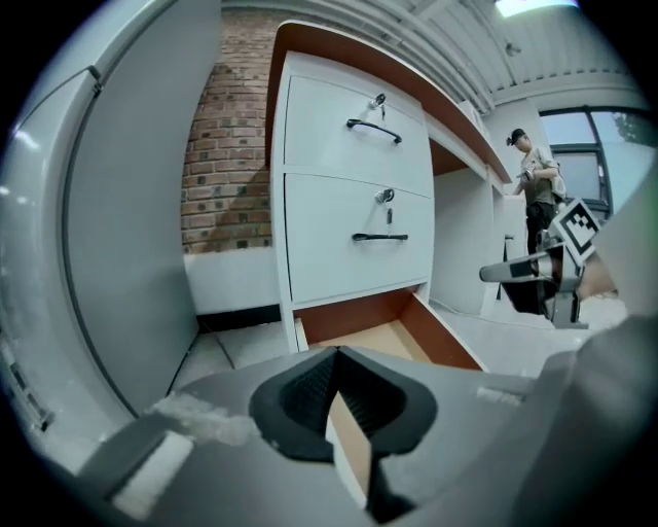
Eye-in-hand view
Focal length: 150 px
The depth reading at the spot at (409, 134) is 24.2 centimeters.
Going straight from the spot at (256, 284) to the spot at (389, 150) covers 65.1 centimeters.
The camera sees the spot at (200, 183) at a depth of 50.7 centimeters.
